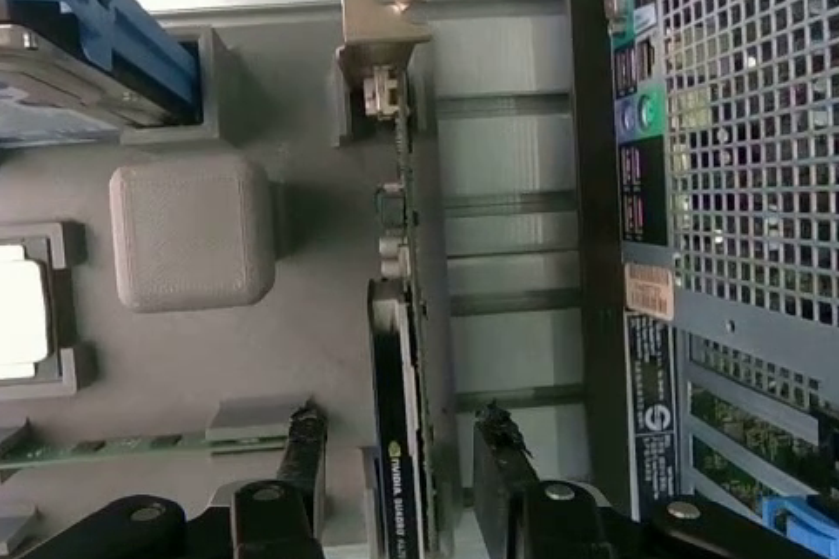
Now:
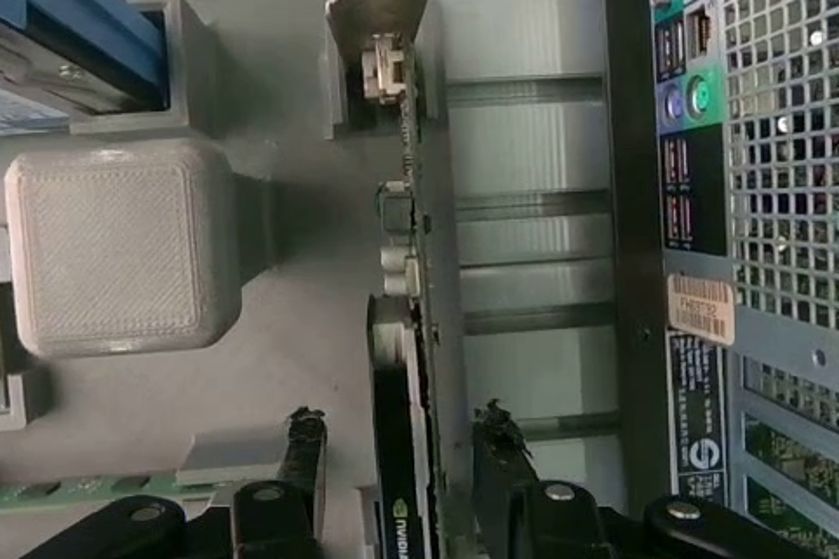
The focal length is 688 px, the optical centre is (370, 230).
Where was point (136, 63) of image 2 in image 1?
[177, 86]
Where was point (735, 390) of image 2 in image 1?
[683, 363]
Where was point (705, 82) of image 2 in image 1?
[651, 100]
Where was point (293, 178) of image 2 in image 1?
[304, 180]
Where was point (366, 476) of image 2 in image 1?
[366, 438]
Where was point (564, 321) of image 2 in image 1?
[538, 304]
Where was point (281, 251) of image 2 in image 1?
[294, 242]
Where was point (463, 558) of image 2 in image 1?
[449, 503]
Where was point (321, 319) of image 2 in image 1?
[328, 302]
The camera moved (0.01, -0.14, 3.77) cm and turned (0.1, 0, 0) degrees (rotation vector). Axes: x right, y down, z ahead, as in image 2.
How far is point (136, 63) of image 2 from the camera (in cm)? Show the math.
In image 1: (177, 86)
Lens distortion: small
Corrected for the turn = (177, 86) rotated by (-0.1, 0, 0) degrees = (177, 87)
Disparity in x = 177 - 136 = 41 px
Pixels from centre = 177 - 370 = -193 px
Depth = (focal length * move right - pixels from centre * move ahead) / disparity = (688 * 0.01 - (-193) * 3.77) / 41 = (6.88 - (-727.61)) / 41 = 734.49 / 41 = 17.9 cm
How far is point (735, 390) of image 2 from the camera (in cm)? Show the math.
In image 1: (683, 363)
Lens distortion: small
Corrected for the turn = (683, 363) rotated by (-0.1, 0, 0) degrees = (683, 364)
Disparity in x = 683 - 735 = -52 px
Pixels from centre = 683 - 370 = 313 px
Depth = (focal length * move right - pixels from centre * move ahead) / disparity = (688 * 0.01 - 313 * 3.77) / (-52) = (6.88 - 1180.01) / (-52) = -1173.13 / (-52) = 22.6 cm
